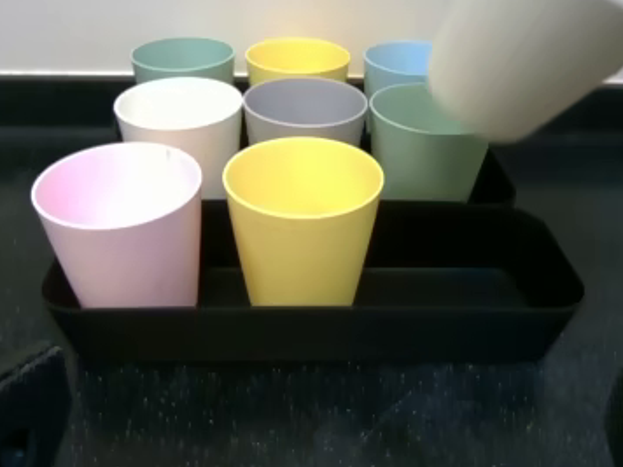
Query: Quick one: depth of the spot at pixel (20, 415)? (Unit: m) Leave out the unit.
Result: 0.083
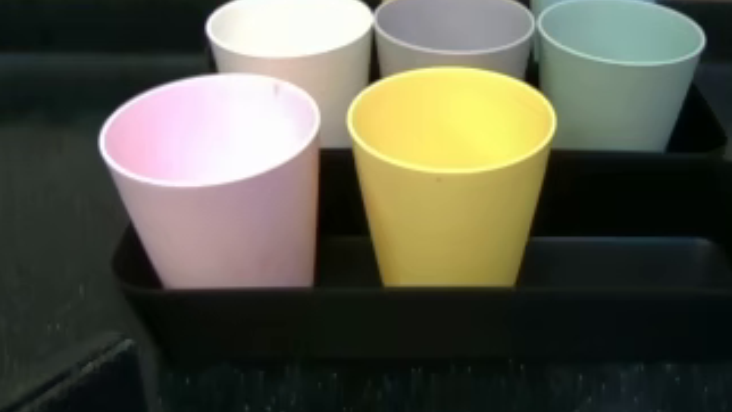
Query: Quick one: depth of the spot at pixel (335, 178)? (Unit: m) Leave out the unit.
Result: 0.344
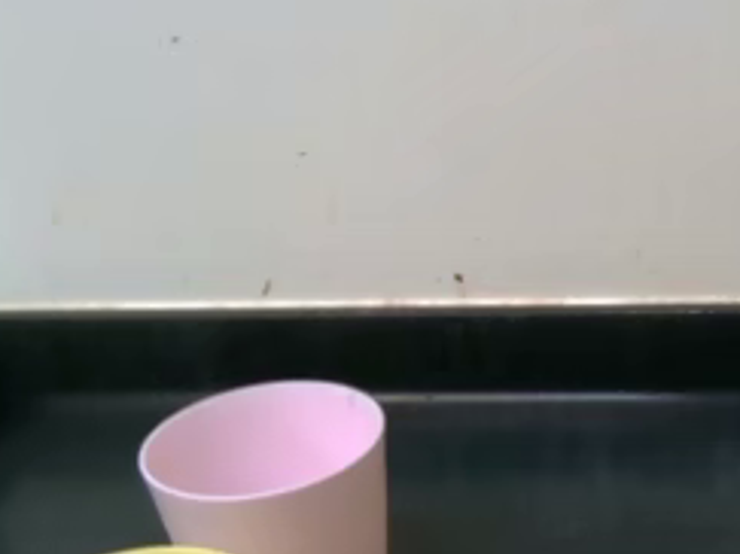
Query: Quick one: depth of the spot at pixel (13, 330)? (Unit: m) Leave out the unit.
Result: 0.578
